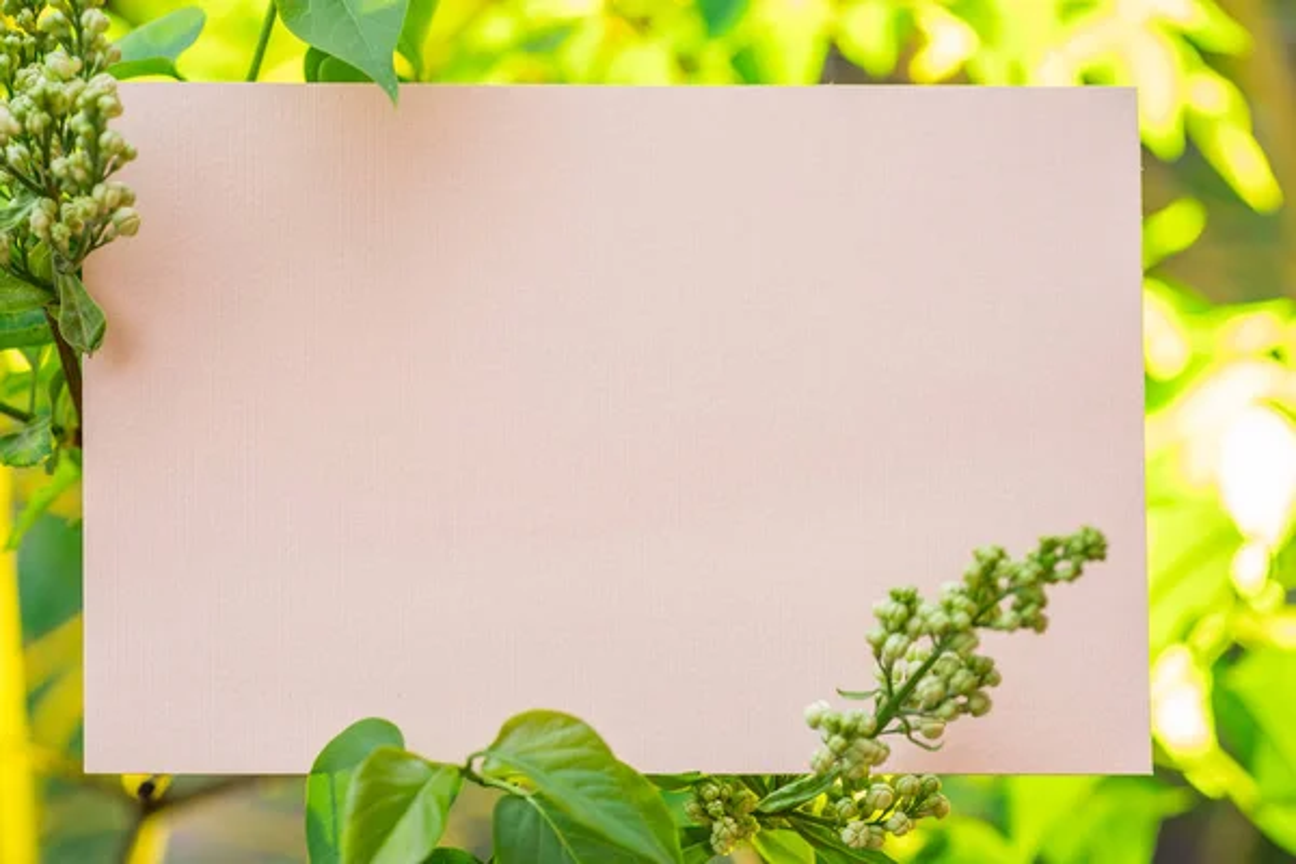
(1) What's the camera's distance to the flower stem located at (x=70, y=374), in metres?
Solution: Estimated at 0.361 m.
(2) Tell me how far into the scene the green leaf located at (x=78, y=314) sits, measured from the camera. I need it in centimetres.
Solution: Around 33.6 cm.
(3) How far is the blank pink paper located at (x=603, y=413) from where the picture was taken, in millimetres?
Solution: Roughly 346 mm from the viewpoint.
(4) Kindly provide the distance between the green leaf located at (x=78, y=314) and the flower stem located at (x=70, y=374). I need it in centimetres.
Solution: I get 2.9 cm.
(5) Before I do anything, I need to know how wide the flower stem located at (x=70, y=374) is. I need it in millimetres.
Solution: That'd be about 3 mm.
